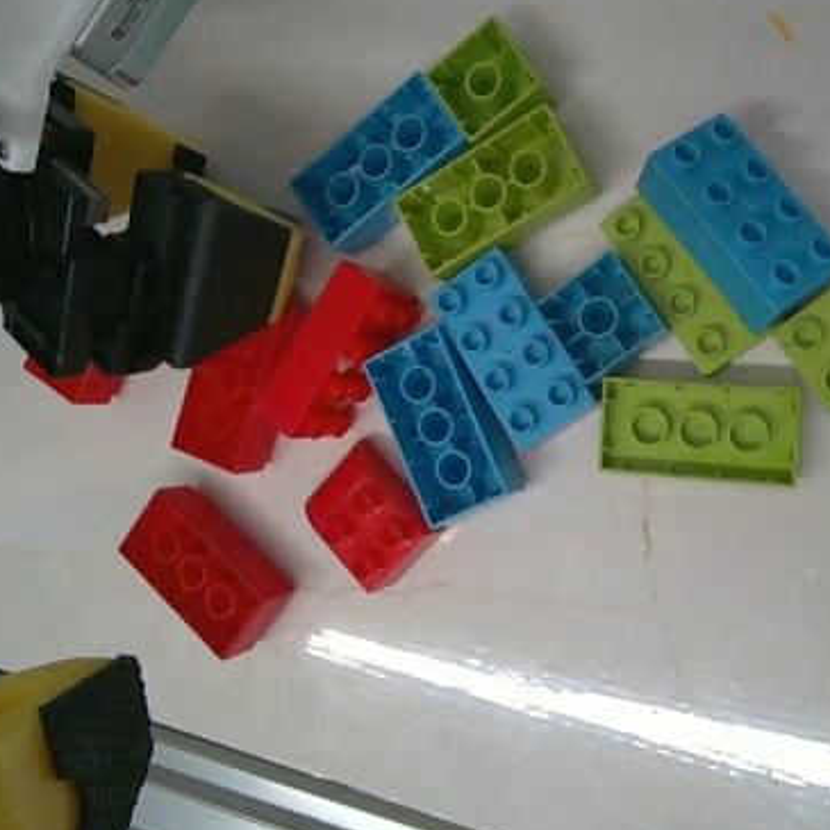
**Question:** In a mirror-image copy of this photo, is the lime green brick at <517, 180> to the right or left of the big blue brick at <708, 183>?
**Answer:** right

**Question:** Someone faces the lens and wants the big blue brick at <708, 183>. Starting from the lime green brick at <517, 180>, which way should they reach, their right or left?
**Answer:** left

